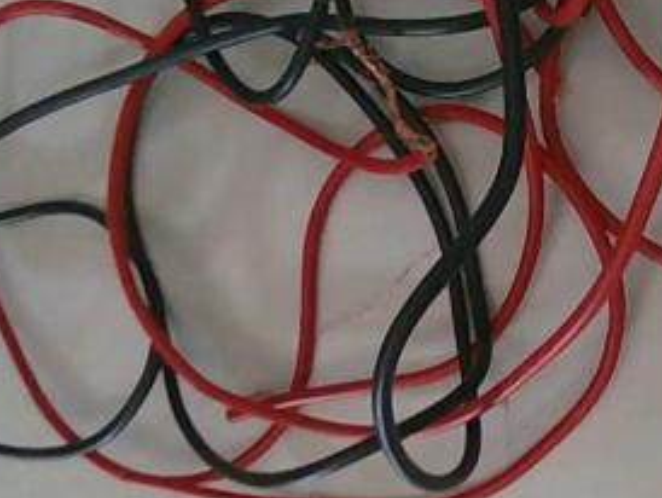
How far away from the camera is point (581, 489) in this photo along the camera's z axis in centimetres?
18.6

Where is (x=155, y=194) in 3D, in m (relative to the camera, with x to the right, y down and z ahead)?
(-0.039, -0.012, 0.233)

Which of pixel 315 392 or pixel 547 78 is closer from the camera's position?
pixel 547 78

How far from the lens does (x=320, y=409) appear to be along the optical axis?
213 mm

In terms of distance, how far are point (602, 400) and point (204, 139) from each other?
0.353 feet

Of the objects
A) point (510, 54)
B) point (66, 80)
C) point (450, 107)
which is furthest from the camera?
point (66, 80)

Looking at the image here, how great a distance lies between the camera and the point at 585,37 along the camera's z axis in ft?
0.617

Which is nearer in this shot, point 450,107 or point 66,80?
point 450,107

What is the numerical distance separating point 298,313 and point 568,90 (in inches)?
3.00

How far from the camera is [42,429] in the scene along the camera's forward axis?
247 mm

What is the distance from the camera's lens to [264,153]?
22.0 centimetres

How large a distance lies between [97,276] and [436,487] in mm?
99

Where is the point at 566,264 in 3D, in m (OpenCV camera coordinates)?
(0.048, 0.003, 0.189)

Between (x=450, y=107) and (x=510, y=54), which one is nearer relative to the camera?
(x=510, y=54)

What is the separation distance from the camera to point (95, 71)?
24.1cm

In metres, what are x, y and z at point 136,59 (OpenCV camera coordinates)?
(-0.043, -0.043, 0.236)

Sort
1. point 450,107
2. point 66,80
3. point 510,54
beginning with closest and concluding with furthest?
point 510,54 < point 450,107 < point 66,80

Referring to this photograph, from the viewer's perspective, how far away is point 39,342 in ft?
0.814

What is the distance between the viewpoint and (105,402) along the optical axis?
0.239 meters

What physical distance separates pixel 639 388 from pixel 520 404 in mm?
25

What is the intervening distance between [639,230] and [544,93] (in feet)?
0.133

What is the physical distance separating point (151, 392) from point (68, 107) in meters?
0.071

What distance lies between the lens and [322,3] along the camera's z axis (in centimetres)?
19.6
